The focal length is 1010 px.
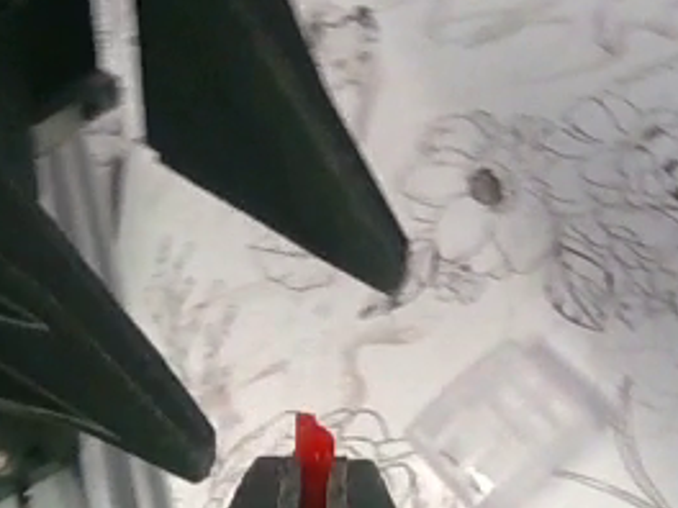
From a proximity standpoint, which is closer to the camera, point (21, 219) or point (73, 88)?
point (21, 219)

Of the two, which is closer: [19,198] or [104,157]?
[19,198]

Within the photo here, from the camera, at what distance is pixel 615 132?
45.7 cm

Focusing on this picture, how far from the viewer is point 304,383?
0.448m

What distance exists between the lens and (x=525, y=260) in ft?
1.441

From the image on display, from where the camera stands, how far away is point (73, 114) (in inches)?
9.35

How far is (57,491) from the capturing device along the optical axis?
0.466m

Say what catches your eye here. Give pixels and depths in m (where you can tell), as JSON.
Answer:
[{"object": "tiny red fuse", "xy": [312, 450], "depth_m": 0.140}, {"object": "clear plastic cover", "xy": [509, 411]}]

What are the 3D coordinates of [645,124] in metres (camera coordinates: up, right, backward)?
(0.056, 0.135, -0.454)

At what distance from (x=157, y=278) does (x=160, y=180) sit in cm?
6.3

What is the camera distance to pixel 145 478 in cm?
45.2

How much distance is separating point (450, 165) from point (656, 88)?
0.097m

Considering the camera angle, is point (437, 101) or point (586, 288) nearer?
point (586, 288)

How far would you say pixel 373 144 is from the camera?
1.663ft

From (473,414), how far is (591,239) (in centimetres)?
9.1

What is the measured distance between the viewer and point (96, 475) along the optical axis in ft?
1.520

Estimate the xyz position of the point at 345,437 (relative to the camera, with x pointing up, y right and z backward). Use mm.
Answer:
(-78, 3, -425)

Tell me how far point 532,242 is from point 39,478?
0.254m
